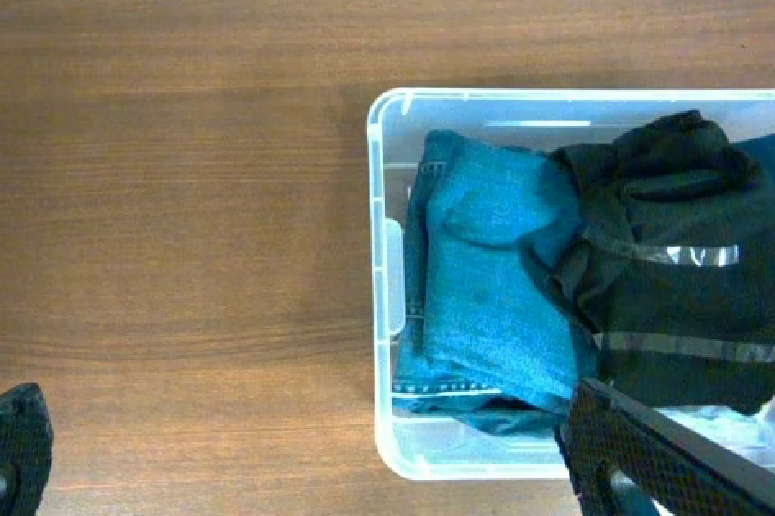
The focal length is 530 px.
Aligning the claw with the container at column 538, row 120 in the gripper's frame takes 18.4 centimetres right and 4.5 centimetres down.
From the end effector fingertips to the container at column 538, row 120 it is 40.6 centimetres.
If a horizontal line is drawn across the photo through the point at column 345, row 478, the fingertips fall above it.
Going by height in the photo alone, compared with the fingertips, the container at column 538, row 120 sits higher.
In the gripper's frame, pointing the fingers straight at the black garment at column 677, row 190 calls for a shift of 25.7 centimetres right and 7.2 centimetres down.
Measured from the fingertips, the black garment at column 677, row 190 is 38.3 centimetres away.
